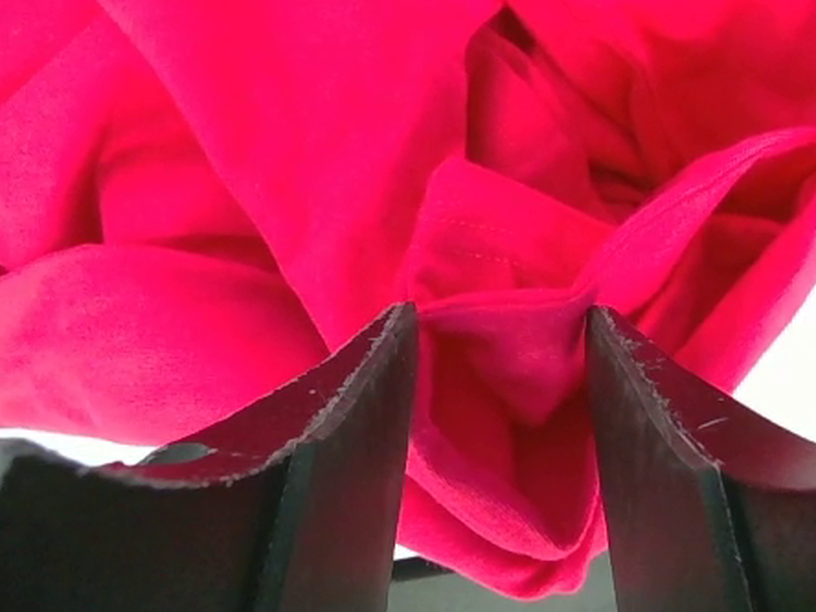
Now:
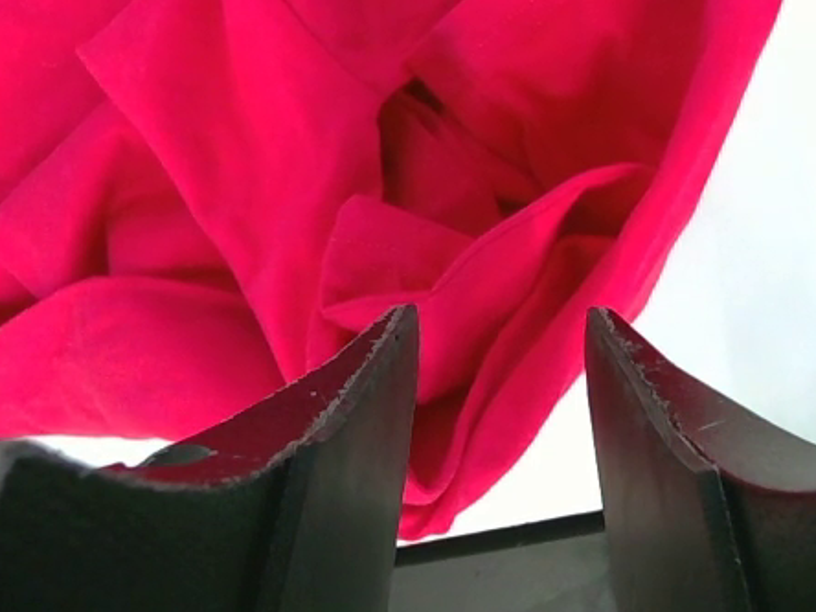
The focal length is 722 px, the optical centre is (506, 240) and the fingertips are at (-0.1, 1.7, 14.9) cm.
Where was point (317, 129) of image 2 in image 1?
[388, 67]
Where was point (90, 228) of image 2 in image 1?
[77, 183]
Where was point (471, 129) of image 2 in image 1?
[570, 77]
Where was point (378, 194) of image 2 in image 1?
[462, 154]
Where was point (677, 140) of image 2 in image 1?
out of view
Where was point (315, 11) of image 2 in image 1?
out of view
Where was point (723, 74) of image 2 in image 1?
out of view
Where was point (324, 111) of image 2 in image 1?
[401, 42]
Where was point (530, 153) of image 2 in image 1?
[636, 110]
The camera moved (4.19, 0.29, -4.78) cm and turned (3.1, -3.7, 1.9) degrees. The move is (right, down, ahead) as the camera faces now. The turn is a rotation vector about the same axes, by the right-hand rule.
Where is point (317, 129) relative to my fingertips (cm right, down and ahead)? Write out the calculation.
Same point in image 1: (388, 67)
Lens distortion: small
Corrected for the turn = (388, 67) rotated by (-3.1, 3.7, -1.9) degrees = (432, 112)
Parallax in x = 432 - 317 = 115 px
Pixels from centre = 432 - 506 = -74 px
Depth = (focal length · move right - pixels from centre · move ahead) / parallax = (722 · 4.19 - (-74) · (-4.78)) / 115 = (3025.18 - 353.72) / 115 = 2671.46 / 115 = 23.2 cm
Right of the camera = (x - centre x) · depth / focal length = (317 - 506) · 23.2 / 722 = -6.1 cm
Down from the camera = (y - centre y) · depth / focal length = (129 - 240) · 23.2 / 722 = -3.6 cm
From the fingertips = (right, down, depth) - fingertips = (-6.1, -3.6, 23.2) - (-0.1, 1.7, 14.9) = (-6.0, -5.3, 8.3) cm
Between the fingers? no
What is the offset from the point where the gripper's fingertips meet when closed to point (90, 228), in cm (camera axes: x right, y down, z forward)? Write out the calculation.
Same point in image 1: (77, 183)
Lens distortion: small
Corrected for the turn = (77, 183) rotated by (-3.1, 3.7, -1.9) degrees = (138, 236)
Parallax in x = 138 - 90 = 48 px
Pixels from centre = 138 - 506 = -368 px
Depth = (focal length · move right - pixels from centre · move ahead) / parallax = (722 · 4.19 - (-368) · (-4.78)) / 48 = (3025.18 - 1759.04) / 48 = 1266.14 / 48 = 26.4 cm
Right of the camera = (x - centre x) · depth / focal length = (90 - 506) · 26.4 / 722 = -15.2 cm
Down from the camera = (y - centre y) · depth / focal length = (228 - 240) · 26.4 / 722 = -0.4 cm
From the fingertips = (right, down, depth) - fingertips = (-15.2, -0.4, 26.4) - (-0.1, 1.7, 14.9) = (-15.1, -2.1, 11.5) cm
Between the fingers? no
